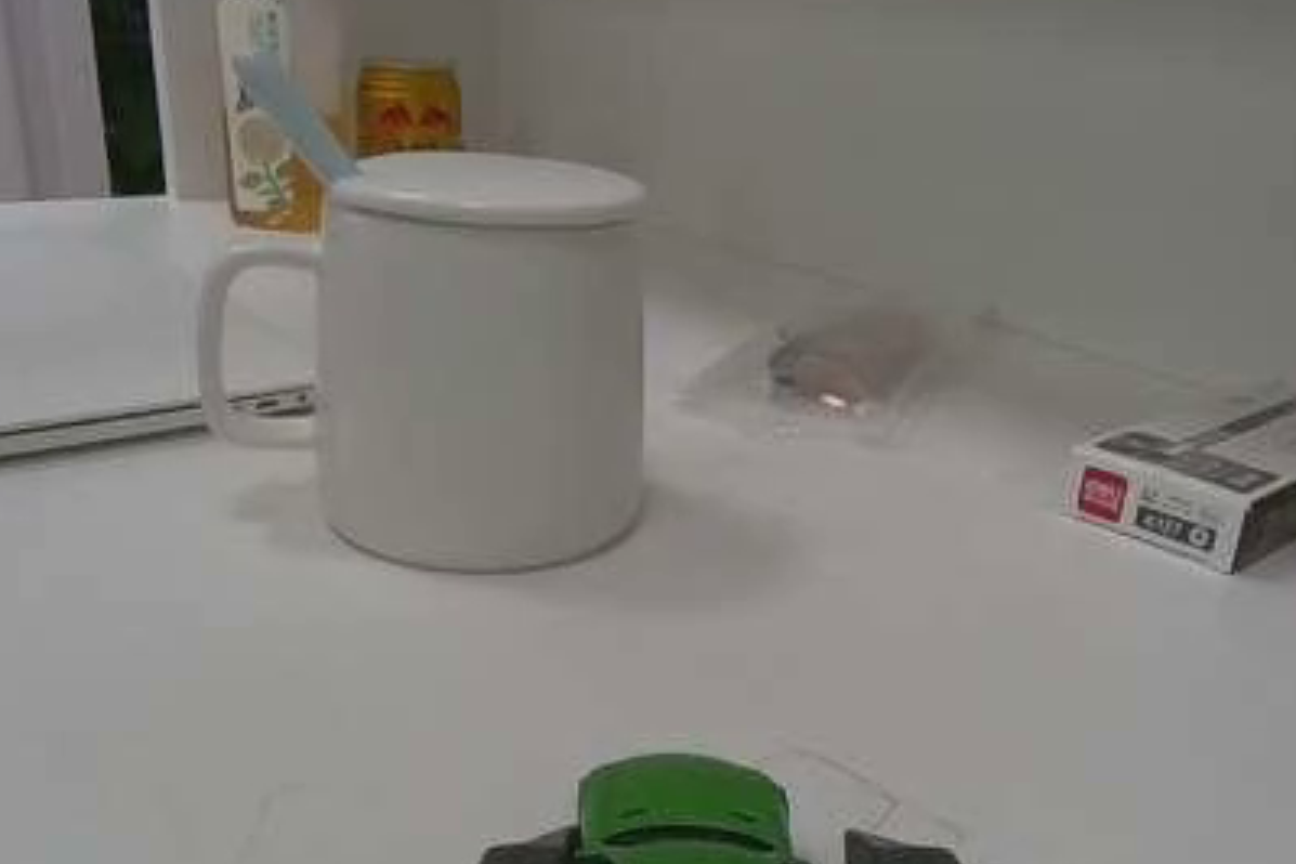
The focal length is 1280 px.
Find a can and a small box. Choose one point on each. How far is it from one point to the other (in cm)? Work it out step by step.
Can: pixel (401, 108), depth ≈ 75.9 cm
Small box: pixel (1248, 472), depth ≈ 37.8 cm
Offset in the image plane ≈ 41.4 cm
Depth offset = 75.9 - 37.8 = 38.1 cm
Total distance = √(offset in the image plane² + depth offset²) = √(41.4² + 38.1²) = 56.3 cm
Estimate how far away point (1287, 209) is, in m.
0.50
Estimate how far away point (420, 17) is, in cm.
86.5
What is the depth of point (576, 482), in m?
0.34
